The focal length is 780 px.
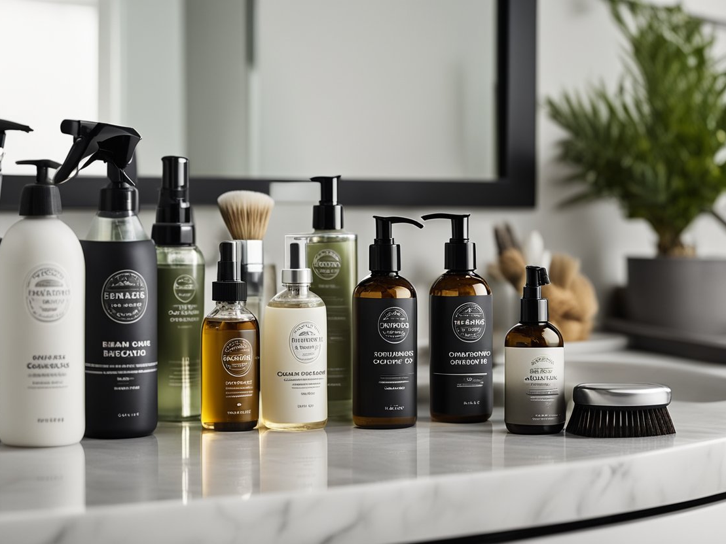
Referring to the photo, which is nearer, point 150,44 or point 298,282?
point 298,282

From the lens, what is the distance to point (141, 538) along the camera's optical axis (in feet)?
1.37

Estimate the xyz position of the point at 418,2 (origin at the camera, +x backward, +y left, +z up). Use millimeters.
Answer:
(-1110, -79, 384)

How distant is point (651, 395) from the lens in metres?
0.61

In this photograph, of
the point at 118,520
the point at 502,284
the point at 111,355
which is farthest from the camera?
the point at 502,284

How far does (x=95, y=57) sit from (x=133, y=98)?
0.06 meters

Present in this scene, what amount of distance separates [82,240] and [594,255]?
876mm

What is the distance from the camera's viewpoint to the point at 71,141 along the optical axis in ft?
2.93

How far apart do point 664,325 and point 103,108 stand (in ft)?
2.74

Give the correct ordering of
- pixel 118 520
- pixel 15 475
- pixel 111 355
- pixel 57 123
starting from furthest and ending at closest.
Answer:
pixel 57 123 → pixel 111 355 → pixel 15 475 → pixel 118 520

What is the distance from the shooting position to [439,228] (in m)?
1.12

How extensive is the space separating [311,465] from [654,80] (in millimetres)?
898

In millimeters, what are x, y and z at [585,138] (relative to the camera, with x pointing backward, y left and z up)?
(-1177, -335, 201)

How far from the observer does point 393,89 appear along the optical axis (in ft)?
3.58

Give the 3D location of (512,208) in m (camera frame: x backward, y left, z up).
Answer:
(-1.18, -0.23, 0.10)

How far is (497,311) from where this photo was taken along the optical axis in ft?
3.56

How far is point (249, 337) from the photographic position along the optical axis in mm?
649

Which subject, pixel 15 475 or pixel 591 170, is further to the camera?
pixel 591 170

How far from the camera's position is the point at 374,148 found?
1079 millimetres

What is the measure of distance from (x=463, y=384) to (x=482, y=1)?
2.25 ft

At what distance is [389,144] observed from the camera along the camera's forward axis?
1089 millimetres

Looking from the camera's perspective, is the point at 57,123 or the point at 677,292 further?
the point at 677,292

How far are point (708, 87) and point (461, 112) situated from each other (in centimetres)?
37
